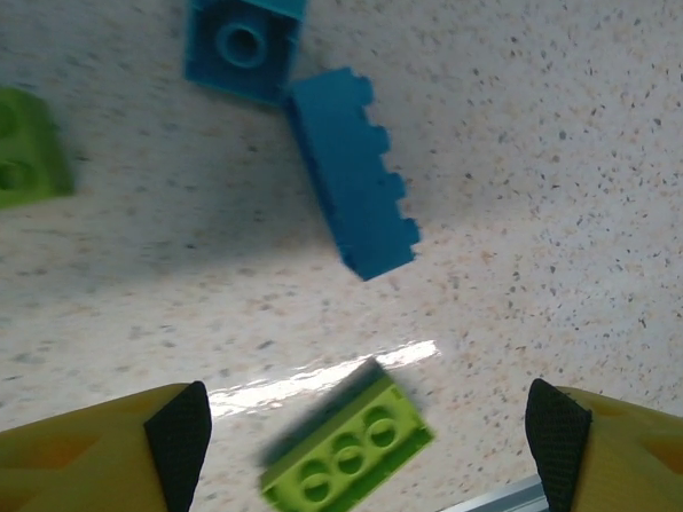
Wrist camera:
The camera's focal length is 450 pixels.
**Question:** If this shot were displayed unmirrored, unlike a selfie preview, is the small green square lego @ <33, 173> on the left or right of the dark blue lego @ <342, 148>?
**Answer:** left

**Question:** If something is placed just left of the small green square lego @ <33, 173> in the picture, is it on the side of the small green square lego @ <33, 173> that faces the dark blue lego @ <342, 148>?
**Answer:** no

